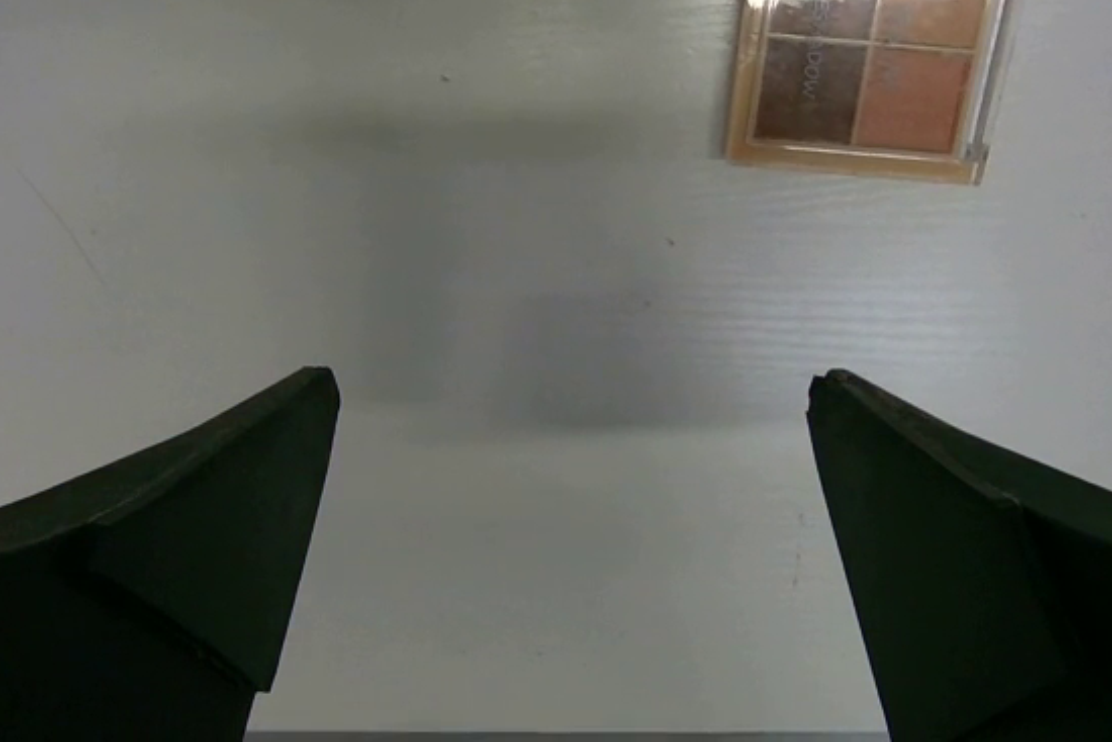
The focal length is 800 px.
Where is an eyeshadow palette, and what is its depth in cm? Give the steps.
Position in the image: (878, 15)
Edge pixels: (742, 23), (1008, 47)
Span in pixels = sqrt((1008 - 742)^2 + (47 - 23)^2) = 267 px
Actual span: about 6.8 cm
Depth = focal length * actual span / span in pixels = 800 * 6.8 / 267 = 20.4 cm
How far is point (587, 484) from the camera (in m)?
0.26
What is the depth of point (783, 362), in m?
0.24
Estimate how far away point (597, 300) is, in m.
0.23
